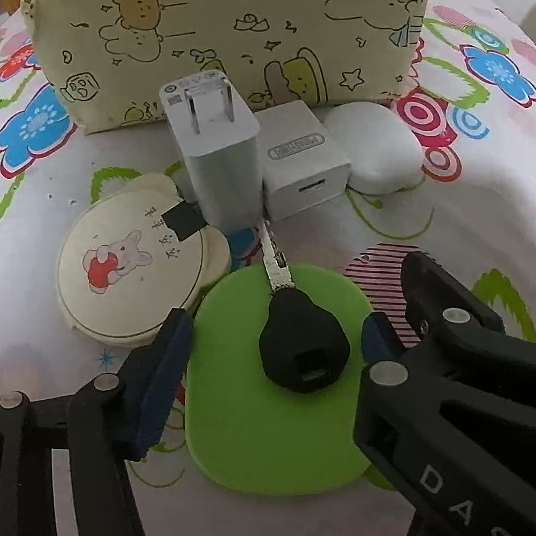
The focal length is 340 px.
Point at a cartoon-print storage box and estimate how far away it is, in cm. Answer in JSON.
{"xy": [302, 4], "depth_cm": 12.8}
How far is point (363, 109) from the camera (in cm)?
16.9
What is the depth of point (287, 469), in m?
0.10
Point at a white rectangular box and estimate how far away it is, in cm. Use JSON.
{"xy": [305, 170], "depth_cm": 14.0}
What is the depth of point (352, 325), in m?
0.12
